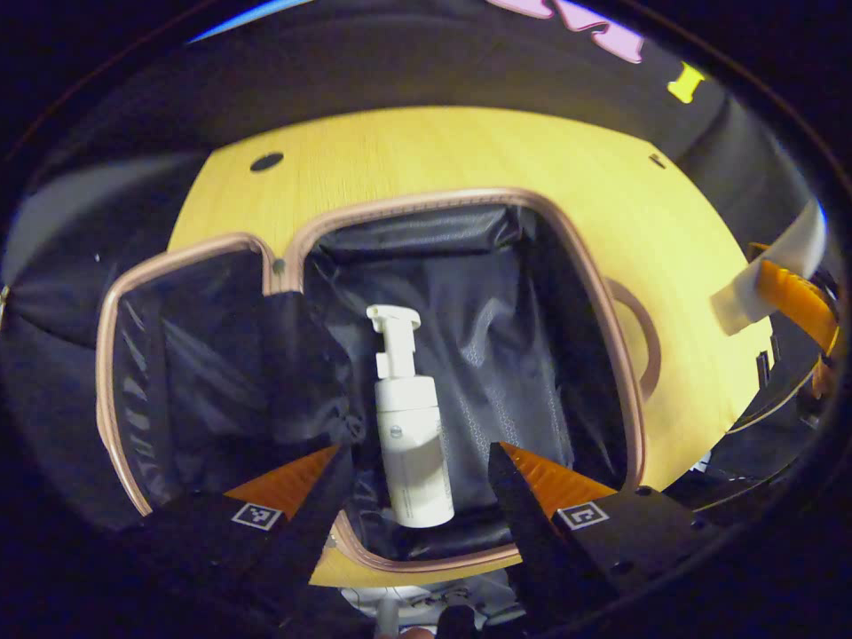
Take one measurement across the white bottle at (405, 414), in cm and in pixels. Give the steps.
Actual size ≈ 3.7 cm
Opposite edges: (377, 419), (438, 410)
Size in the image = √((438 - 377)² + (419 - 410)²) = 62 px
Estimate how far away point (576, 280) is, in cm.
19.5
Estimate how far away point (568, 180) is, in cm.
33.0
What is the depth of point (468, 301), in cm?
23.7
